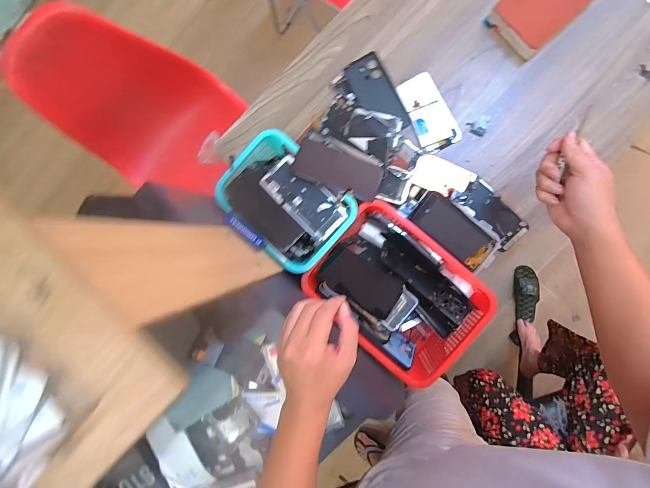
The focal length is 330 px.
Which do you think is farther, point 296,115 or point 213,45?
point 213,45

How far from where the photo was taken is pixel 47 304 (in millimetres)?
211

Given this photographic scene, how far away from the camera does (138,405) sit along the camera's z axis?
0.675 ft

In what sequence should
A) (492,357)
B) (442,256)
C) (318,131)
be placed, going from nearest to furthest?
(442,256) < (318,131) < (492,357)

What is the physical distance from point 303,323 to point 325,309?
0.03 meters

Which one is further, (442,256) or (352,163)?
(352,163)

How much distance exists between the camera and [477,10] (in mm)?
621

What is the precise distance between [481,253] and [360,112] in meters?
0.35

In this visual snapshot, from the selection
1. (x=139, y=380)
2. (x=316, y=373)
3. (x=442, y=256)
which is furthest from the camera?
(x=442, y=256)

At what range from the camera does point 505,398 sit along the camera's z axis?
798mm

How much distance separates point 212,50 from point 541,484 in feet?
5.54

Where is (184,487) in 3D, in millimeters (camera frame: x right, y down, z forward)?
(-267, 468, 651)

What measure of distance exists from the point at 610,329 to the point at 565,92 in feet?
1.53

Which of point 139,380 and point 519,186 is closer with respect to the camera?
point 139,380

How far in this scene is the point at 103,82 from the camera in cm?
84.3

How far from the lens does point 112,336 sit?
0.21 meters

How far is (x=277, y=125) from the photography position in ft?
2.26

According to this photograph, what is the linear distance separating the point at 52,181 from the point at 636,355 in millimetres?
1971

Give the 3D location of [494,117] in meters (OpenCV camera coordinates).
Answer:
(0.338, -0.251, 0.621)

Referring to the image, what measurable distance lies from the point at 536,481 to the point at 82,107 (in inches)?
43.43

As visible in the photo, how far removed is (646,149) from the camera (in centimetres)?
120.3

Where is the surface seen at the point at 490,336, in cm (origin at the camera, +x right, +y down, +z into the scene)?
(70.9, 39.1, 134.3)

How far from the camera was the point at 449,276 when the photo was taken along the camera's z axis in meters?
0.57
